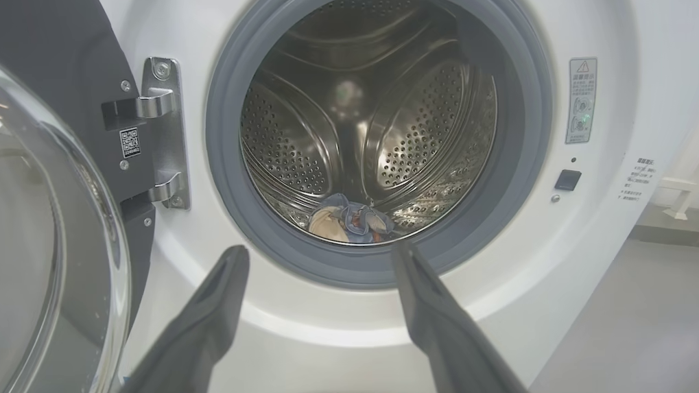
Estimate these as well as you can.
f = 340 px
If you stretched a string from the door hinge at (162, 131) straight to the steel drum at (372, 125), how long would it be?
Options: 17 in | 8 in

17 in

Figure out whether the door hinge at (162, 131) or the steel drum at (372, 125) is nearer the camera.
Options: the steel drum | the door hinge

the door hinge

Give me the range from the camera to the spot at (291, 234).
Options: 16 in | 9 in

16 in

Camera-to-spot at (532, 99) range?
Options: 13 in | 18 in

13 in

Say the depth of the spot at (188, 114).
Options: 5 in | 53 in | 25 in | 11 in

11 in

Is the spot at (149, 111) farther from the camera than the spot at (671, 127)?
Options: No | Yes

No

